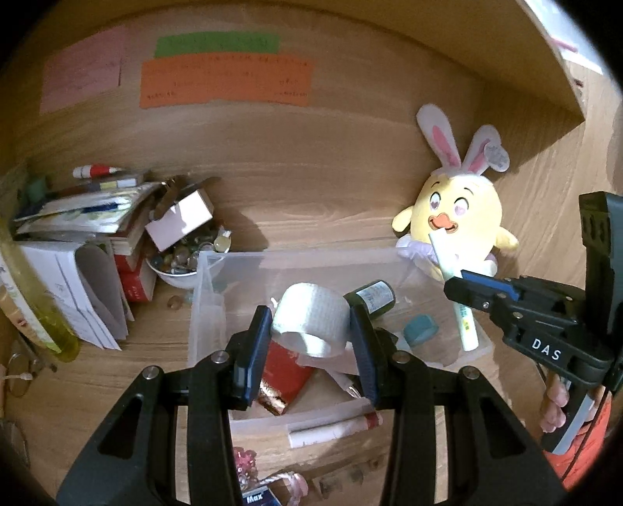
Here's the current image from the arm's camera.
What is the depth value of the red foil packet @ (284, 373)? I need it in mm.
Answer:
Around 182 mm.
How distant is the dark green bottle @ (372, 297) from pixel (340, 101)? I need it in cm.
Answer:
It comes to 24.7 cm.
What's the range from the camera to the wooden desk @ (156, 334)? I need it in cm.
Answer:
It's 21.3 cm away.
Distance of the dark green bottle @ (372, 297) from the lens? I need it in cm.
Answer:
It's roughly 24.4 cm from the lens.
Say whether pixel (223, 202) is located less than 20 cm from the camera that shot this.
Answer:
no
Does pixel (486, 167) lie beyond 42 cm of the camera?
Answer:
no
